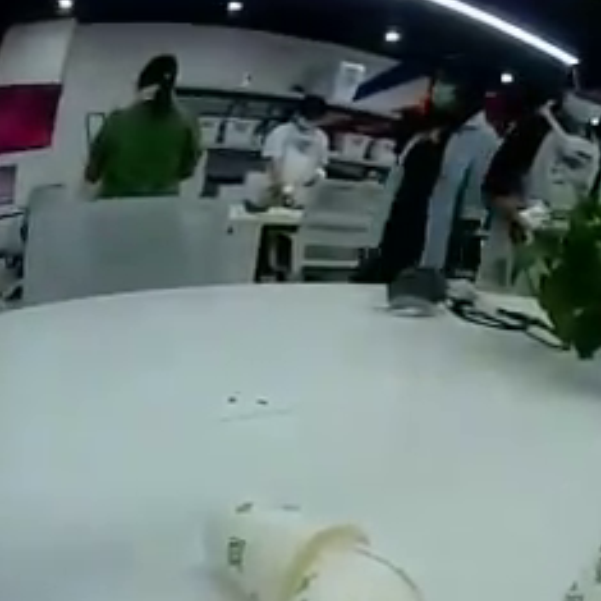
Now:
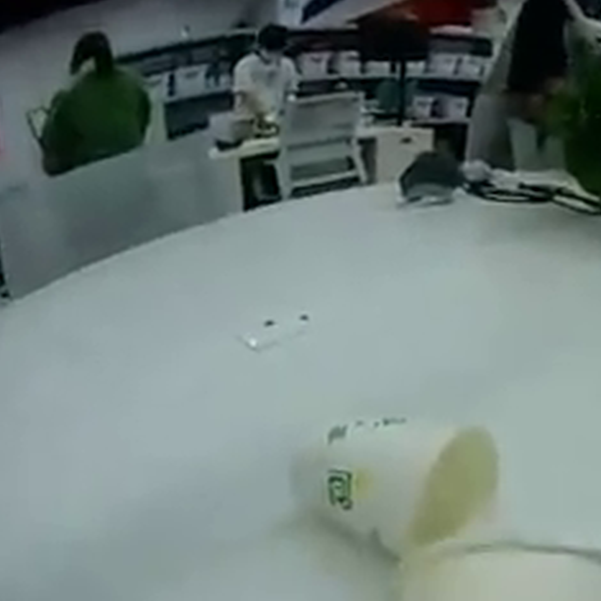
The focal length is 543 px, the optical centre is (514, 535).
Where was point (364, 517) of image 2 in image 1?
[250, 581]
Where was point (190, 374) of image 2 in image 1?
[155, 427]
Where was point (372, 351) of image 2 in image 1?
[310, 445]
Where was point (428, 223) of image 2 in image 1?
[403, 333]
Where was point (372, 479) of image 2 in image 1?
[259, 550]
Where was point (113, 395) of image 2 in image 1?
[89, 426]
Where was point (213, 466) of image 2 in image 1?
[152, 512]
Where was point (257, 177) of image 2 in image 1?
[273, 246]
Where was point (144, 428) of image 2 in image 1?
[106, 464]
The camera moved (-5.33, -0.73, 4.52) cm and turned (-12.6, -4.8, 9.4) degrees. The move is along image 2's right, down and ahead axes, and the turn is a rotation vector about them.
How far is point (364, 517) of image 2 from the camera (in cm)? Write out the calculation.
In image 1: (250, 581)
Lens distortion: too large to triangulate
Depth by eye ≈ 23.8 cm
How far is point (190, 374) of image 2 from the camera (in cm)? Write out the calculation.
In image 1: (155, 427)
Lens distortion: too large to triangulate
Depth by eye ≈ 37.9 cm
